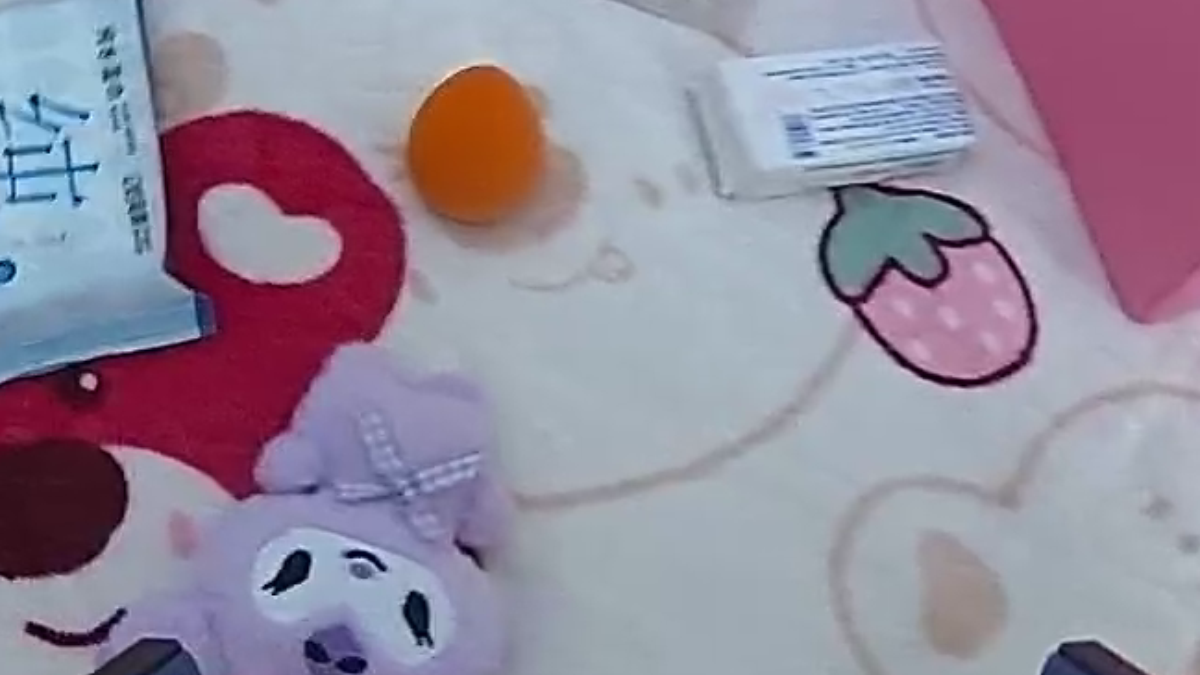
Would swinging the camera left bring the white carton seen at <840, 115> closer to the middle of the image? Format: JSON
=> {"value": "no"}
Starting above the blue-white packet seen at <39, 185>, does the gripper need to move right in the image to reach the purple plush? Format: JSON
=> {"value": "yes"}
When passing the purple plush over to the blue-white packet seen at <39, 185>, does the object travel rightward in the photo? Format: JSON
=> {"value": "no"}
Sweeping your eyes across from the right edge, would the white carton seen at <840, 115> be seen after or before the midpoint? Format: JSON
=> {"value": "before"}
